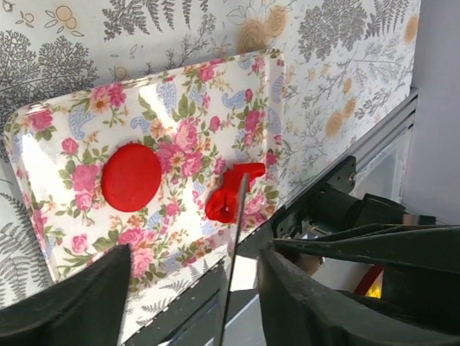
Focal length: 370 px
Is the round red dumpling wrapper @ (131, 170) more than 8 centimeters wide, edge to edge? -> no
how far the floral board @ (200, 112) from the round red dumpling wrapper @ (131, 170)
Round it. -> 9 centimeters
